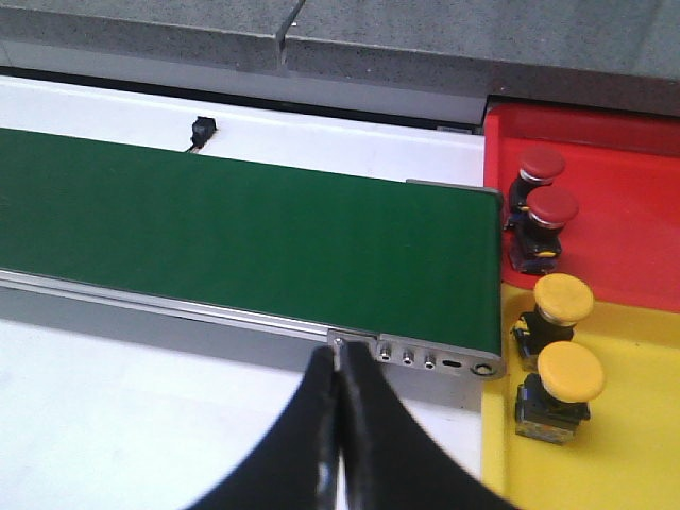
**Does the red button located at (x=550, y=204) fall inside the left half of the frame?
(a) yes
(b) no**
b

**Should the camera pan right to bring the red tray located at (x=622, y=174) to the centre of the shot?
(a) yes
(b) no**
a

